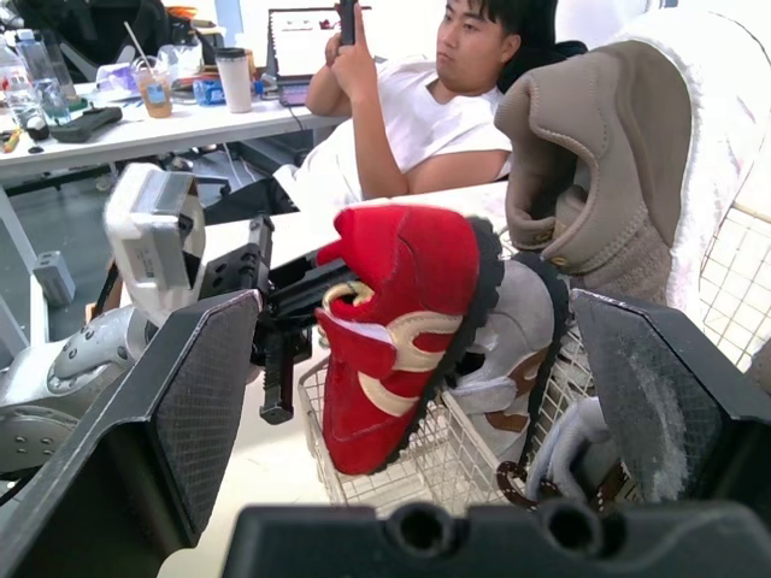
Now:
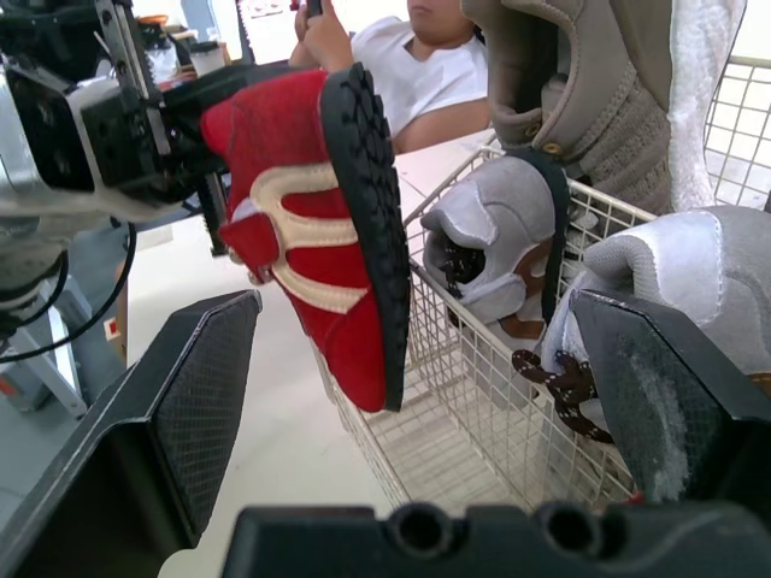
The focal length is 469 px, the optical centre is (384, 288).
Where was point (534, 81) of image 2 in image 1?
[551, 188]
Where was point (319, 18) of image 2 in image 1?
[351, 48]
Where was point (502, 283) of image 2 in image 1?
[496, 384]
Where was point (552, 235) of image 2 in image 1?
[549, 344]
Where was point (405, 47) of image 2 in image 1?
[427, 87]
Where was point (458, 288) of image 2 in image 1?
[455, 378]
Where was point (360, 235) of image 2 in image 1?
moved
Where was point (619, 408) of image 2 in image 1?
on the gripper
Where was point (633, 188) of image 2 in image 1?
hidden
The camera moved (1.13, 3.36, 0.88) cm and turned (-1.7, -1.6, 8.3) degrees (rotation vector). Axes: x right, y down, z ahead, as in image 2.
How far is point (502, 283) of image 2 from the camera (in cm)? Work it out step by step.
Match in image 1: (496, 384)
Lens distortion: small
Without the rotation = (496, 384) rotated by (1.7, 1.6, -8.3) degrees = (521, 352)
Parallax in y = 352 − 283 = 69 px
Pixels from centre = 352 − 288 = 64 px
Depth = (focal length × move down − pixels from centre × move ahead) / parallax = (469 × 3.36 − 64 × 0.88) / 69 = (1575.84 − 56.32) / 69 = 1519.52 / 69 = 22.0 cm
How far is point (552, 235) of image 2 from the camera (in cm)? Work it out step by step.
Match in image 1: (549, 344)
Lens distortion: small
Without the rotation = (549, 344) rotated by (1.7, 1.6, -8.3) degrees = (569, 305)
Parallax in y = 305 − 235 = 70 px
Pixels from centre = 305 − 288 = 17 px
Depth = (focal length × move down − pixels from centre × move ahead) / parallax = (469 × 3.36 − 17 × 0.88) / 70 = (1575.84 − 14.96) / 70 = 1560.88 / 70 = 22.3 cm
